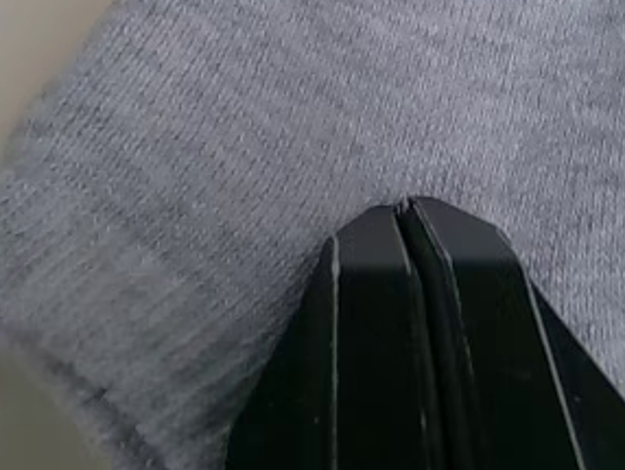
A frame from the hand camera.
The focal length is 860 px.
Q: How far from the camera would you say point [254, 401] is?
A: 6.8 cm
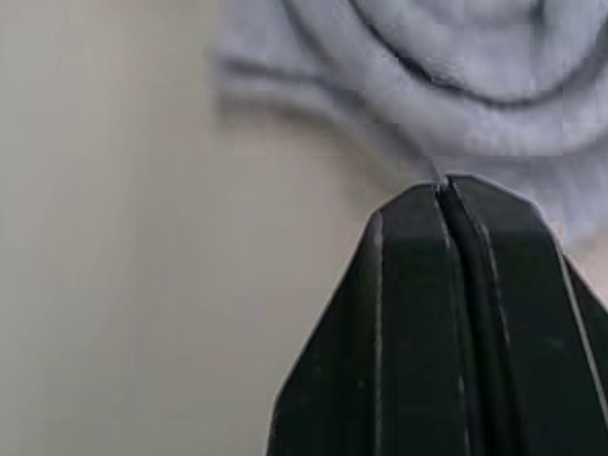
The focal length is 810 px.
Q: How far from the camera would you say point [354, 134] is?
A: 13.3 cm
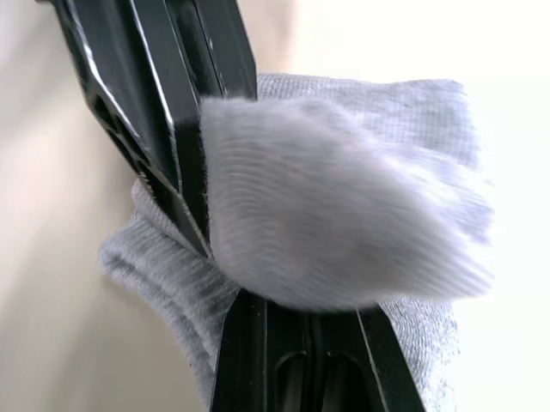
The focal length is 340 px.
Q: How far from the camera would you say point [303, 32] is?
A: 13.5 cm
